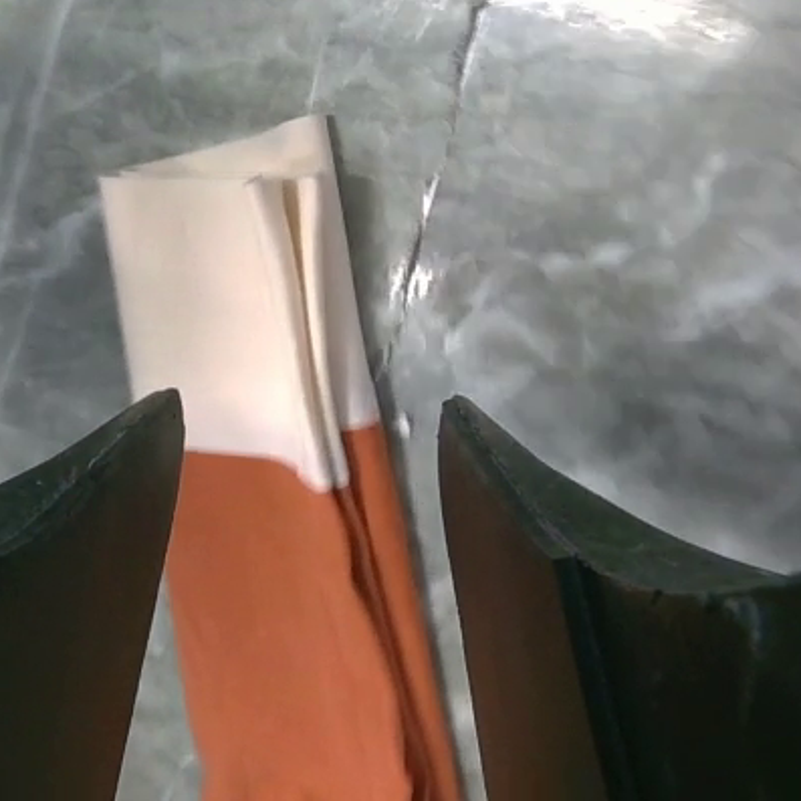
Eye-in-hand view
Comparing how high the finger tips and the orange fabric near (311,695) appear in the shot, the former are higher.
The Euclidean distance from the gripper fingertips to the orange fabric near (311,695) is 4.2 inches.
